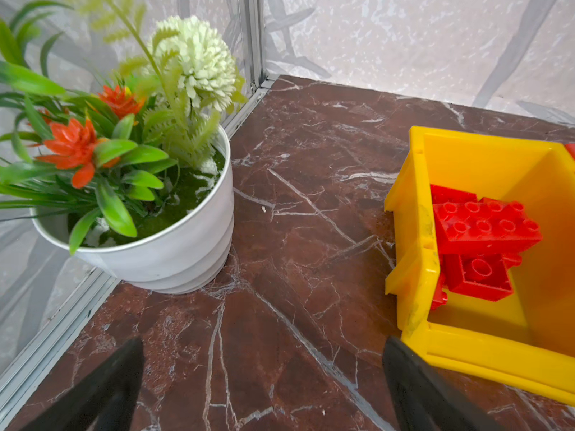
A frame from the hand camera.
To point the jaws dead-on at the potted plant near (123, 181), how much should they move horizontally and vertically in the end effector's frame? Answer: Left by 7.0 cm, then up by 4.6 cm.
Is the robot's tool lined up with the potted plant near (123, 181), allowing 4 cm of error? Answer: No.
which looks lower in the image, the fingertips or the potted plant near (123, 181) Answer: The fingertips.
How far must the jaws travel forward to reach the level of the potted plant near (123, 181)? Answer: 5.8 cm.
